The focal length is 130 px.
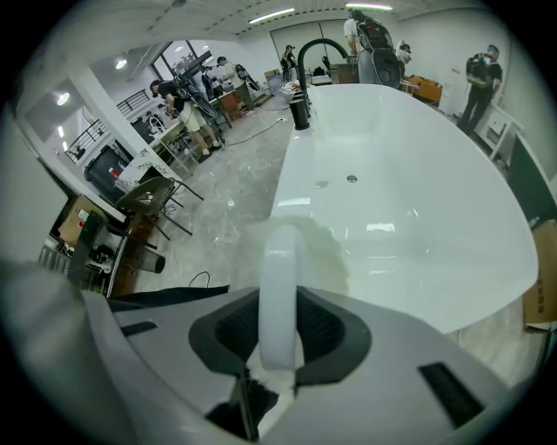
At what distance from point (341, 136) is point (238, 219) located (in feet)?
3.78

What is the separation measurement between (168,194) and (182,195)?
0.79 metres

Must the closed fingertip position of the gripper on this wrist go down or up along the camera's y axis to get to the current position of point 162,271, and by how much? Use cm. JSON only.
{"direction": "down", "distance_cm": 42.6}

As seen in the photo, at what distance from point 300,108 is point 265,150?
1.30 meters

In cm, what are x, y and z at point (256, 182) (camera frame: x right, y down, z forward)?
(-23.1, -38.3, 118.2)

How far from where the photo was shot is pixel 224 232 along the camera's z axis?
3.280 feet

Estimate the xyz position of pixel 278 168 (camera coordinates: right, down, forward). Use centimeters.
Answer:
(-2.9, -53.4, 119.8)

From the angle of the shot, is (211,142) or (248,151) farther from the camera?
(211,142)

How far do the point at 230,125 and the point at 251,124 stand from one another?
79.3 cm

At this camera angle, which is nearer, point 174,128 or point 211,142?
point 174,128

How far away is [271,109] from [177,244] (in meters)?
3.29

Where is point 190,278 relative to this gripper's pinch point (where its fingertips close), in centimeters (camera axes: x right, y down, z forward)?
(-71.7, 38.3, 77.4)

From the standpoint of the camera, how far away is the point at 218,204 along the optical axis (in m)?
1.20

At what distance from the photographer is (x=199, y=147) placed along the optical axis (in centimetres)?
188.4

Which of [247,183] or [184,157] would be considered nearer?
[247,183]

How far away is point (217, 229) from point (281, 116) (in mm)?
2336

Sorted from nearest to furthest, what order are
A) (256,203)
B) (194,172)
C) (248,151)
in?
(256,203), (248,151), (194,172)

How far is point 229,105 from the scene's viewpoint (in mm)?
2645

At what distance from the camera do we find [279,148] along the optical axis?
1.39m

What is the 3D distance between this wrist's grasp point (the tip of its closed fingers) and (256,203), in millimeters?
983

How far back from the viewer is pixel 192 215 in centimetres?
126.0

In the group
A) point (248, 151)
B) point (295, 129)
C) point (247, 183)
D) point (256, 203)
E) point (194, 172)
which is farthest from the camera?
point (194, 172)

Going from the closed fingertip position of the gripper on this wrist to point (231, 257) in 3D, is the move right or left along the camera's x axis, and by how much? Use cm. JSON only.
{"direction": "left", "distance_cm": 33.5}

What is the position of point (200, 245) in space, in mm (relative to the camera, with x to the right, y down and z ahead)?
(-687, 184, 1012)

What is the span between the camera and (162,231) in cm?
108.6

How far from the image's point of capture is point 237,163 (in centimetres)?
149.8

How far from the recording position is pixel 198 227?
3.713 ft
